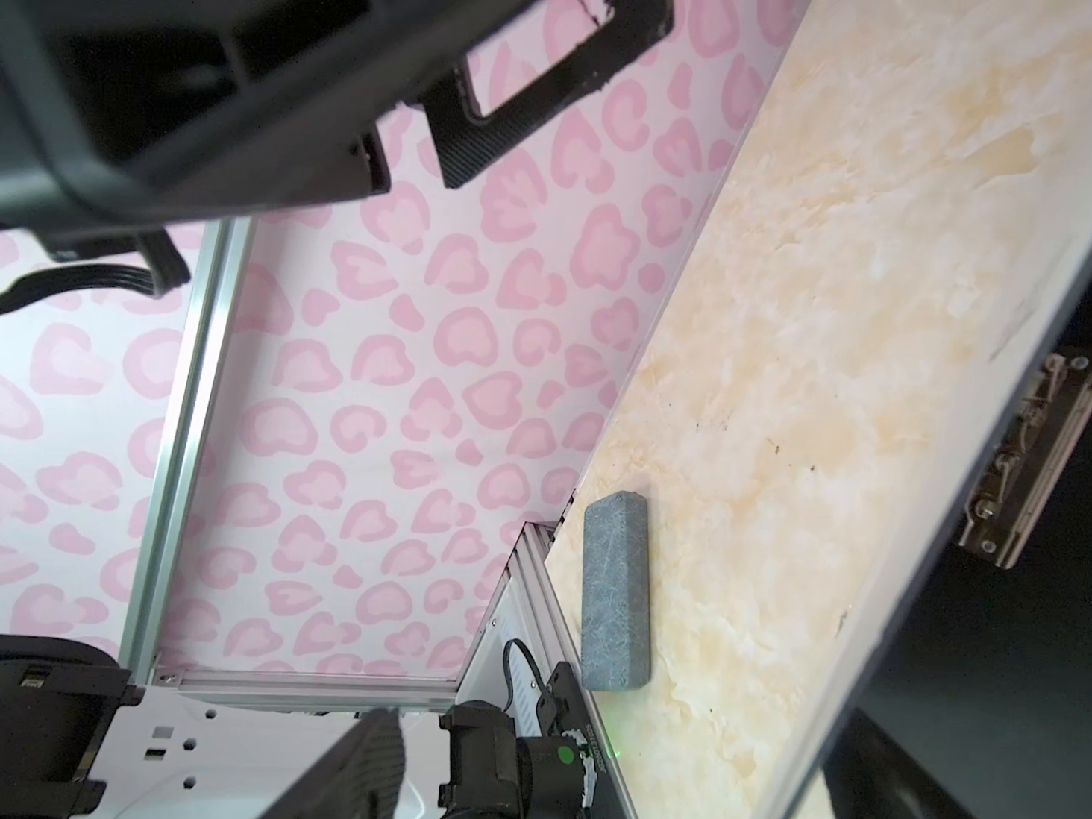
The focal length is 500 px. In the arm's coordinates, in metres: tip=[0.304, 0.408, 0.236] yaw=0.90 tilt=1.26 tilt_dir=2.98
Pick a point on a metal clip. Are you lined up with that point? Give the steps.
Metal clip: at (1036, 457)
Spot straight below the gripper: (1060, 738)
Gap right in the picture ≈ 0.031 m (measured in the arm's xy plane; from this camera angle, the point appears left of the landing spot)
Gap up in the picture ≈ 0.107 m
Picture right, in the arm's axes = (cos(yaw), sin(yaw)) = (cos(0.90), sin(0.90)) = (0.622, 0.783)
Picture up, in the arm's axes = (-sin(yaw), cos(yaw)) = (-0.783, 0.622)
Move = gap right × picture right + gap up × picture up = 0.031 × (0.622, 0.783) + 0.107 × (-0.783, 0.622) = (-0.064, 0.091) m
New position = tip + move = (0.304, 0.408) + (-0.064, 0.091) = (0.240, 0.499) m
Distance to move = √((-0.064)² + 0.091²) = 0.111 m
Lined up (within 0.02 m)? 0.111 ≥ 0.02, so no
